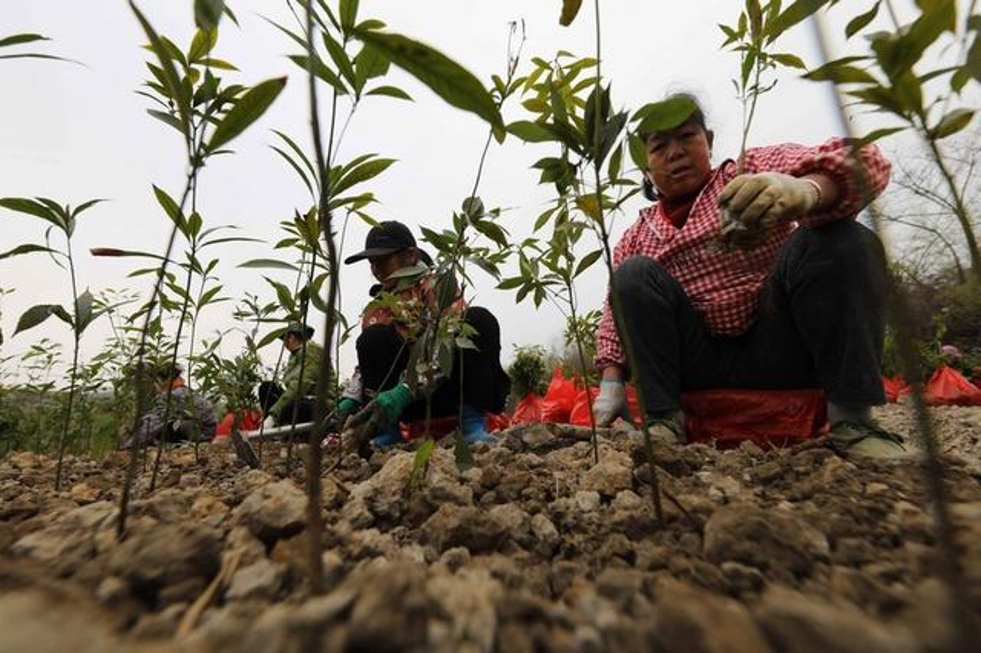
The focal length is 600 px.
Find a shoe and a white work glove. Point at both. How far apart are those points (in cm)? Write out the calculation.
Shoe: at (866, 440), depth: about 102.3 cm
White work glove: at (767, 200), depth: about 96.3 cm
Gap in the image plane: about 44.3 cm
Depth gap = 102.3 - 96.3 = 6.0 cm
Straight-line distance = sqrt(gap in the image plane^2 + depth gap^2) = sqrt(44.3^2 + 6.0^2) = 44.7 cm
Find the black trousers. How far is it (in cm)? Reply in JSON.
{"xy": [784, 328], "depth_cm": 130.8}
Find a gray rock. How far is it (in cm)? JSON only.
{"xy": [764, 540], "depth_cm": 56.8}
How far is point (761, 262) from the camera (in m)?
1.374
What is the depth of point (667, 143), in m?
1.411
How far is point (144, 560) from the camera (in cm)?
53.2
